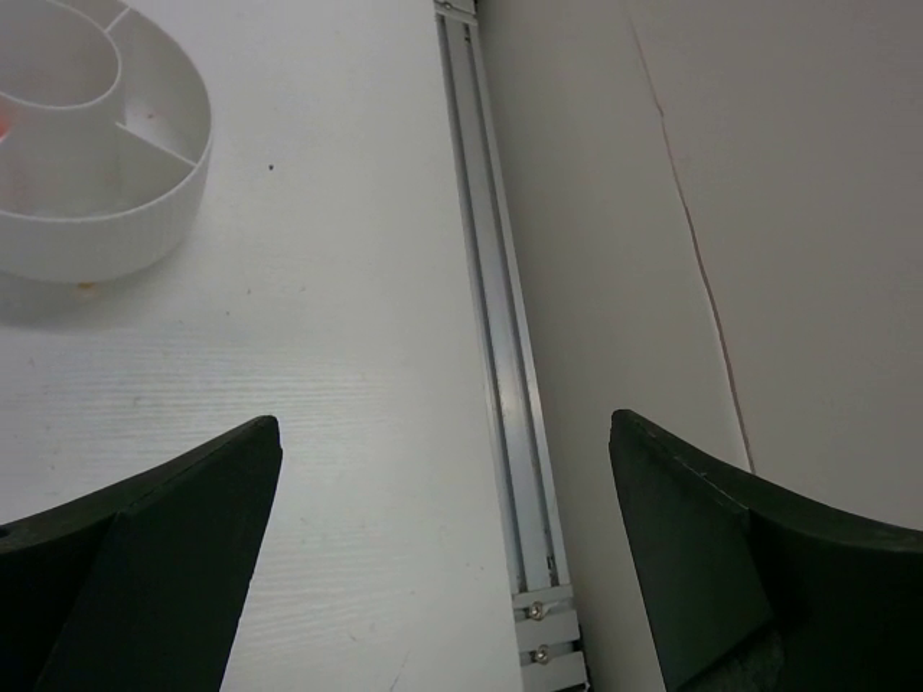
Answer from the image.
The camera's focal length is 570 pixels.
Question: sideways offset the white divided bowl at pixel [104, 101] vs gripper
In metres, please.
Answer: Left 0.161 m.

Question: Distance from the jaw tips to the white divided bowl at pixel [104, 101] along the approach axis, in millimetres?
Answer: 175 mm.

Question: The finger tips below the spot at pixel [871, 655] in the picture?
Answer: No.

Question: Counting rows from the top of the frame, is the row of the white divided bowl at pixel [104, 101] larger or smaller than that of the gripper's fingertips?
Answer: Smaller.

